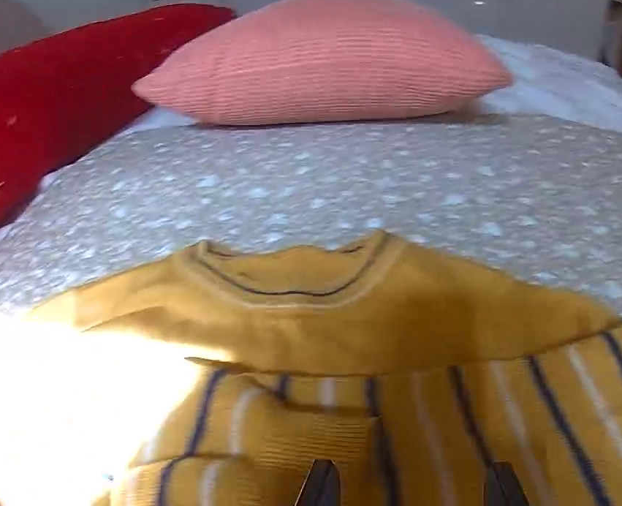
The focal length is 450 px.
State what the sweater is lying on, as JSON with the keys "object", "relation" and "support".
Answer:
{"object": "sweater", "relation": "on", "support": "bed"}
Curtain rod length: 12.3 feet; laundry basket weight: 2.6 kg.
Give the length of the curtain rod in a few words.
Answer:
12.3 feet
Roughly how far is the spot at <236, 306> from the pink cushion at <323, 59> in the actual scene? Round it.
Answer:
31 centimeters
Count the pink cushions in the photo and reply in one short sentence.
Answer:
There is one pink cushion.
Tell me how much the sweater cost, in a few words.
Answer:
Can't tell from the photo.
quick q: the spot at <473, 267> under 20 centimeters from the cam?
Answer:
nope
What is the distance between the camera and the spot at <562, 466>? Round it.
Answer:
15 centimeters
